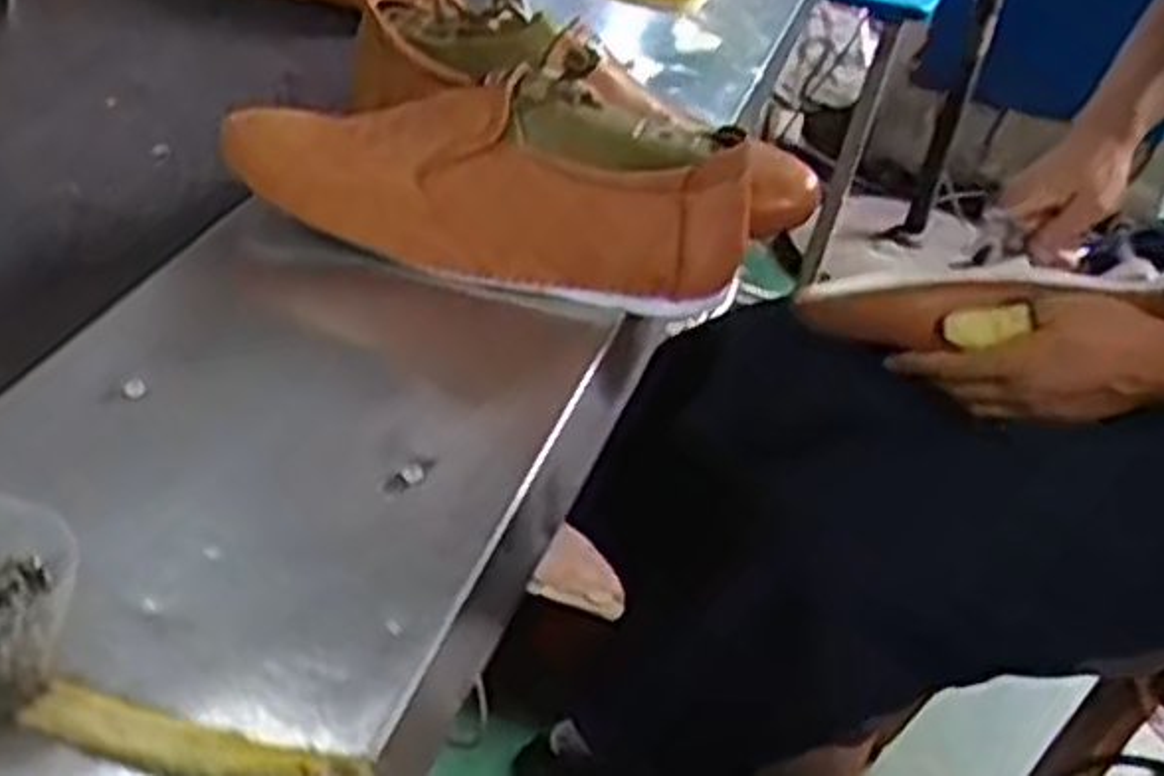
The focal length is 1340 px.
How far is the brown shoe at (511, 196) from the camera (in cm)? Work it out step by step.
Edges: (222, 127), (751, 226)
True span across the view ≈ 28.4 cm
Apparent span = √((751 − 222)² + (226 − 127)²) = 538 px
Depth = focal length × true span ÷ apparent span = 1340 × 28.4 ÷ 538 = 70.7 cm
